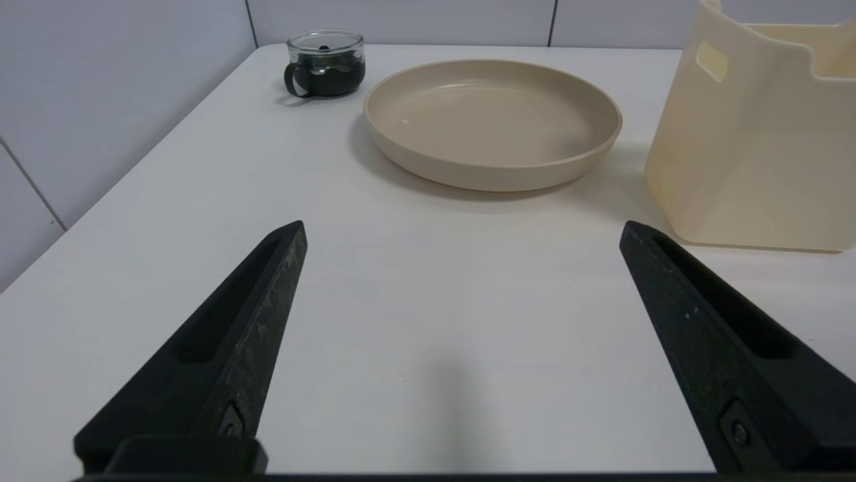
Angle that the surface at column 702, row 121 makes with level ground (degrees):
87 degrees
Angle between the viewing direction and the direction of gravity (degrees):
49 degrees
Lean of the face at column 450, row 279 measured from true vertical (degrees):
90 degrees
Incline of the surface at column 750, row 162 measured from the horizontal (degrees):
88 degrees
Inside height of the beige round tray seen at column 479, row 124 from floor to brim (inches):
1.1 inches
